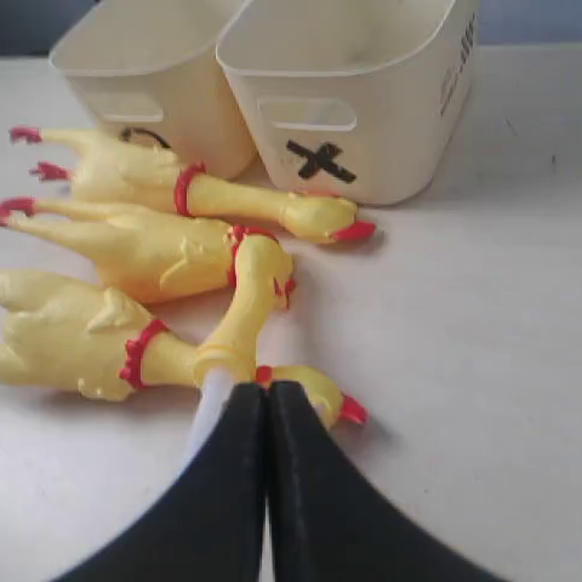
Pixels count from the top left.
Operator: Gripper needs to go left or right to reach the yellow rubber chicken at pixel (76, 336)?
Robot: Left, as far as I can tell.
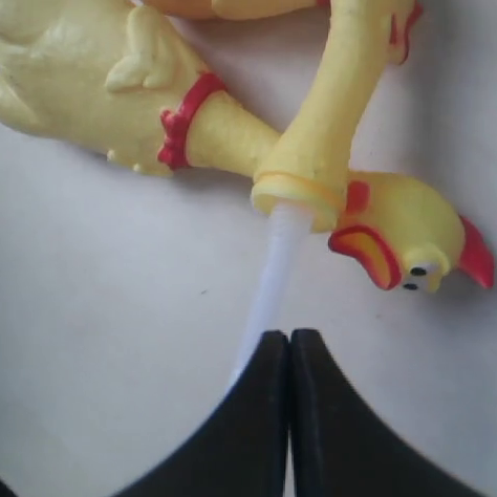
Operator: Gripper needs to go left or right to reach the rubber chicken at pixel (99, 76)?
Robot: Left, as far as I can tell.
